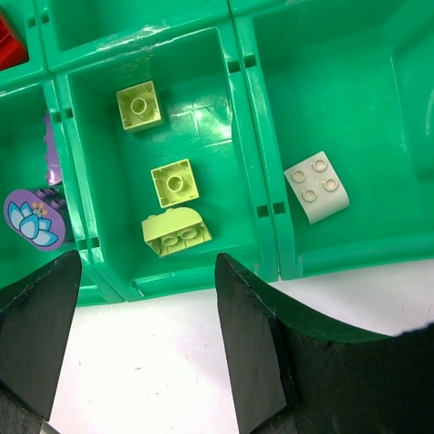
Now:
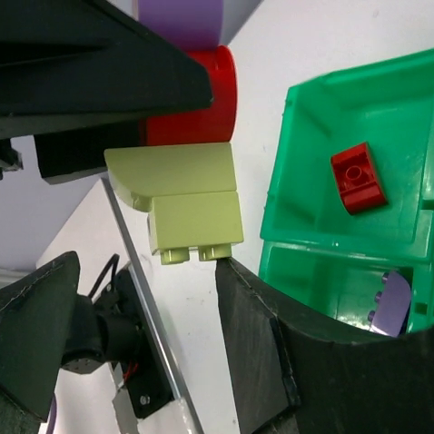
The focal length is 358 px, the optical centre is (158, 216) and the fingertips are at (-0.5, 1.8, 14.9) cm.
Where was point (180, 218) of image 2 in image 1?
out of view
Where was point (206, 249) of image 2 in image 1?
out of view
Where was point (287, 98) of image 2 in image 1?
out of view
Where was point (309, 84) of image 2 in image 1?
out of view
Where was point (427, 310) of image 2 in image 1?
[61, 116]
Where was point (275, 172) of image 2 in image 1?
out of view
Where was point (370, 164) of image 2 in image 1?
[2, 20]
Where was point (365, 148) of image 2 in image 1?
out of view
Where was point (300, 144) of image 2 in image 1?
out of view
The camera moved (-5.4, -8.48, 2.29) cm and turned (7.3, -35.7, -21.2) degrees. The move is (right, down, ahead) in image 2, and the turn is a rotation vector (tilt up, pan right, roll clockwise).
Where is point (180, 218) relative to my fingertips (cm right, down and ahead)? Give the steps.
Match in image 1: out of view, so can't triangulate
Estimated depth ≈ 12.7 cm
Right of the camera = (x − centre x) × depth / focal length = (180 − 158) × 12.7 / 358 = 0.8 cm
Down from the camera = (y − centre y) × depth / focal length = (218 − 216) × 12.7 / 358 = 0.1 cm
From the fingertips = (right, down, depth) − fingertips = (0.8, 0.1, 12.7) − (-0.5, 1.8, 14.9) = (1.3, -1.7, -2.2) cm
If I closed now, would that point be between the fingertips? no
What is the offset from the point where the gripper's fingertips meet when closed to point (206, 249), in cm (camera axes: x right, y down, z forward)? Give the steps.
Match in image 1: out of view, so can't triangulate
Estimated depth ≈ 13.2 cm
Right of the camera = (x − centre x) × depth / focal length = (206 − 158) × 13.2 / 358 = 1.8 cm
Down from the camera = (y − centre y) × depth / focal length = (249 − 216) × 13.2 / 358 = 1.2 cm
From the fingertips = (right, down, depth) − fingertips = (1.8, 1.2, 13.2) − (-0.5, 1.8, 14.9) = (2.3, -0.6, -1.7) cm
If I closed now, would that point be between the fingertips? maybe
